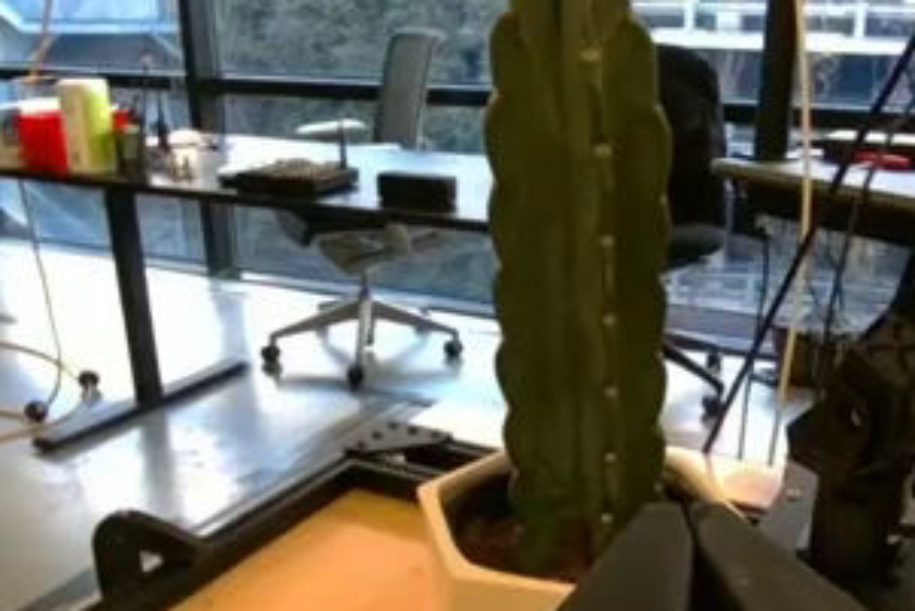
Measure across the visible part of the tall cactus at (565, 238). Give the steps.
True size ≈ 6.4 cm
Opposite edges: (496, 242), (666, 234)
Size in the image = √((666 - 496)² + (242 - 234)²) = 170 px
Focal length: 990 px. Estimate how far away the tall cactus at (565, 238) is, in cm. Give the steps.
Depth = focal length · true size / size in the image = 990 · 6.4 / 170 = 37.3 cm
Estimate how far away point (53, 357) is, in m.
3.452
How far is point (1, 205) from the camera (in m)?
4.587
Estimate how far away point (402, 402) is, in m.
3.160
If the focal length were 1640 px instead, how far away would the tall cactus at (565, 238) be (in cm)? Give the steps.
Depth = focal length · true size / size in the image = 1640 · 6.4 / 170 = 61.7 cm
